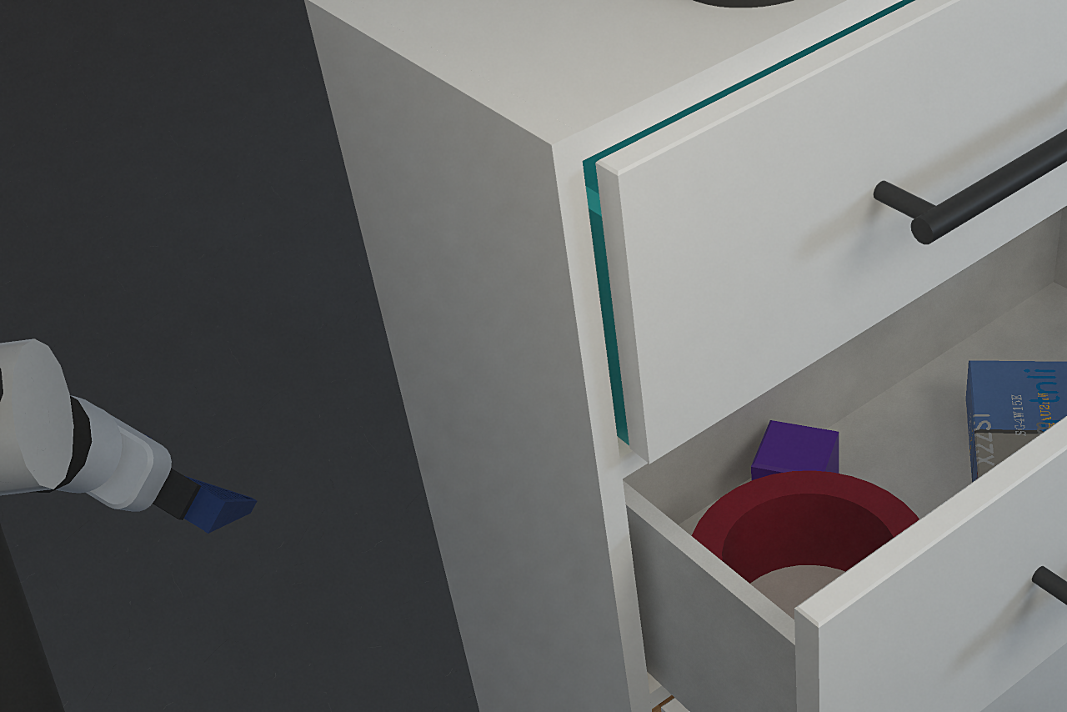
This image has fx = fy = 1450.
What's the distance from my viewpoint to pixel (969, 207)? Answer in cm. 53.6 cm
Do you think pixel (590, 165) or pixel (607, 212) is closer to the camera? pixel (607, 212)
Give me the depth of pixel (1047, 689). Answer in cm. 89.4 cm
